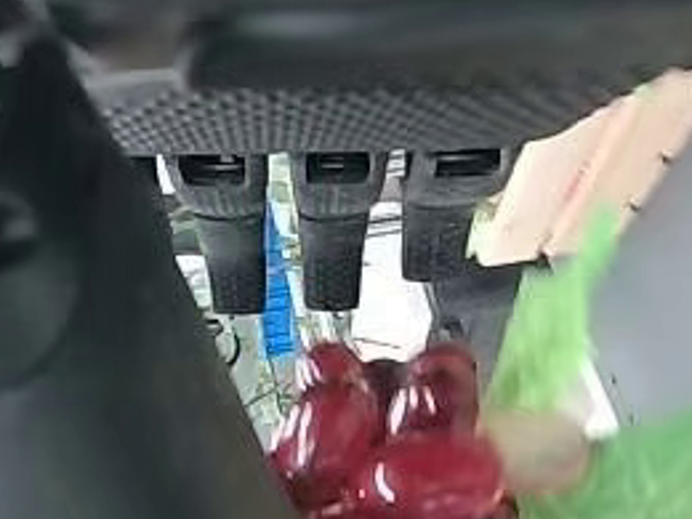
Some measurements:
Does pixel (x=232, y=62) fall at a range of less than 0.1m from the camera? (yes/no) yes
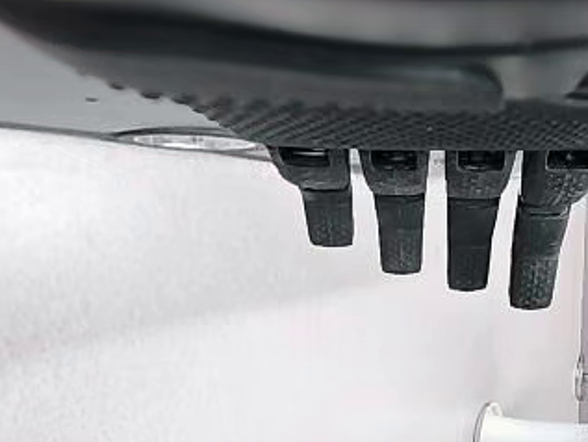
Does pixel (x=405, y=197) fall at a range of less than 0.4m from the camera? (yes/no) yes
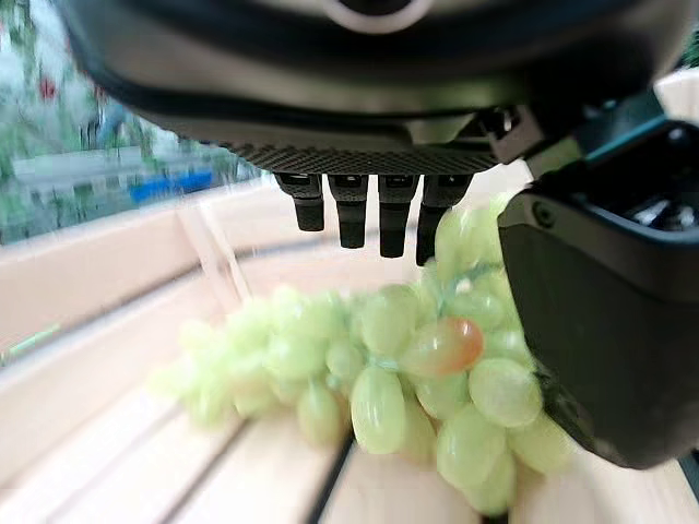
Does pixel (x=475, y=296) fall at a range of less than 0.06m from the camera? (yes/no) no
